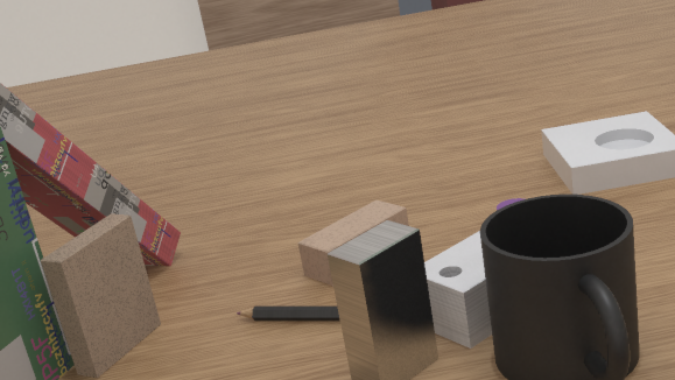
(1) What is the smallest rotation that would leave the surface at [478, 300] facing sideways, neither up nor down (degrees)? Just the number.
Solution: 0
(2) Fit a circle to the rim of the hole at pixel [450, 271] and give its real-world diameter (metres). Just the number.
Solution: 0.013
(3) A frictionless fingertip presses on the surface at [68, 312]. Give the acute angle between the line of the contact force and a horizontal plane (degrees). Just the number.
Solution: 0
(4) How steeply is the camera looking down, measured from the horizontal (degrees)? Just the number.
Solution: 22
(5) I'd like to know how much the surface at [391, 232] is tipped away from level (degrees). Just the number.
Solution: 0
